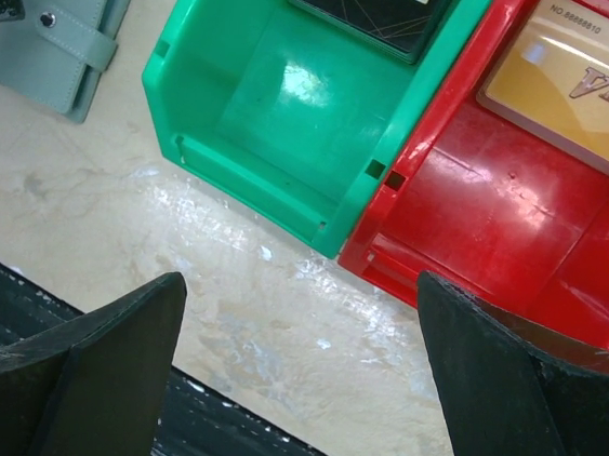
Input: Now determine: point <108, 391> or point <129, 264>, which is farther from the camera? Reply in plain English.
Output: Looking at point <108, 391> and point <129, 264>, the one further back is point <129, 264>.
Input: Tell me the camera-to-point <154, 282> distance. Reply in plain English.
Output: Point <154, 282> is at a depth of 5.1 inches.
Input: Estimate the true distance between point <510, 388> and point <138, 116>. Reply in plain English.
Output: In the real scene, point <510, 388> and point <138, 116> are separated by 10.9 inches, point to point.
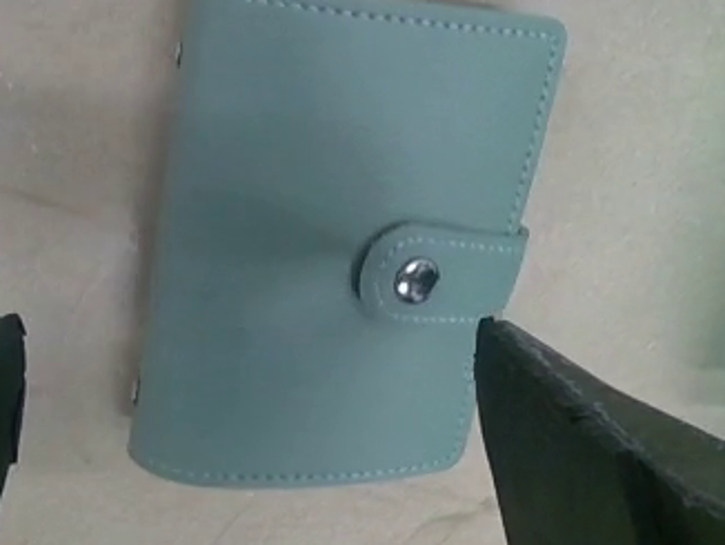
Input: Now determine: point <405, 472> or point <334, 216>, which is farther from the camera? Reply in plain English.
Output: Looking at point <405, 472> and point <334, 216>, the one further back is point <405, 472>.
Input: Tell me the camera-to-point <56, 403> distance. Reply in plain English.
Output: Point <56, 403> is at a depth of 7.5 inches.
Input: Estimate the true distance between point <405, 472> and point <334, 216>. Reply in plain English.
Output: In the real scene, point <405, 472> and point <334, 216> are separated by 2.7 inches, point to point.
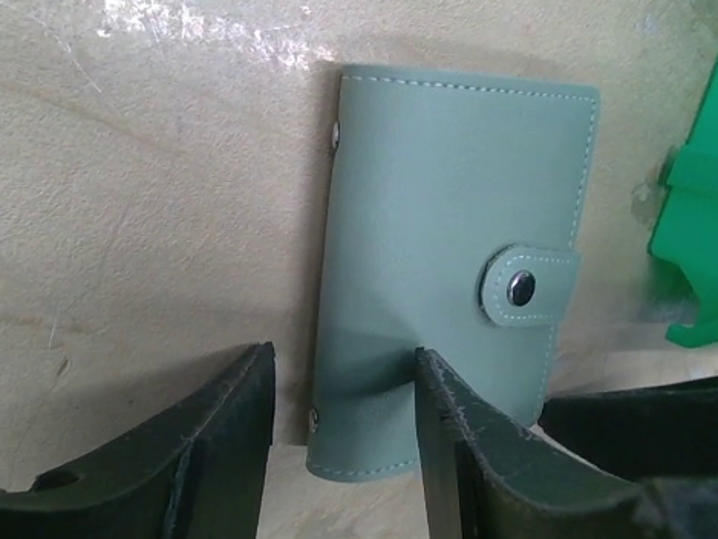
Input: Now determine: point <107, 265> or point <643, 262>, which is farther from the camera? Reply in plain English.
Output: Looking at point <107, 265> and point <643, 262>, the one further back is point <643, 262>.
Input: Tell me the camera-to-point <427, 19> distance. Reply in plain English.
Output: Point <427, 19> is at a depth of 5.7 inches.
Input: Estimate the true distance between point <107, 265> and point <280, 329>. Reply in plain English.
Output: In the real scene, point <107, 265> and point <280, 329> are separated by 1.8 inches, point to point.
